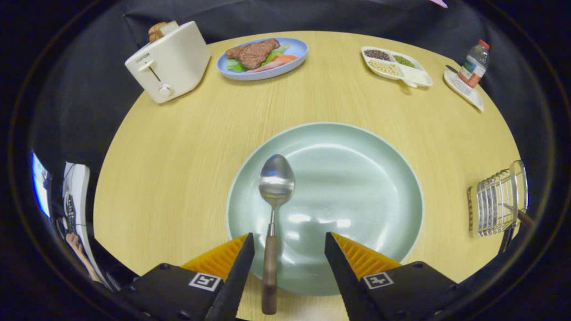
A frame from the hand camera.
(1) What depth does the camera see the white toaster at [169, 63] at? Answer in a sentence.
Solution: The white toaster at [169, 63] sits 0.21 meters from the camera.
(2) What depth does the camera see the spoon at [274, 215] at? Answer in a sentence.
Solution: The spoon at [274, 215] sits 0.17 meters from the camera.
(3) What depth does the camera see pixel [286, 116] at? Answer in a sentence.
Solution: Pixel [286, 116] sits 0.25 meters from the camera.
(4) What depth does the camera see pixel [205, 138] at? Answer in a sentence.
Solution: Pixel [205, 138] sits 0.25 meters from the camera.
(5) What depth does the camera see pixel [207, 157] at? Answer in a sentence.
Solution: Pixel [207, 157] sits 0.23 meters from the camera.
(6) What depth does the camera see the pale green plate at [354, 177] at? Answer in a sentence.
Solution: The pale green plate at [354, 177] sits 0.19 meters from the camera.
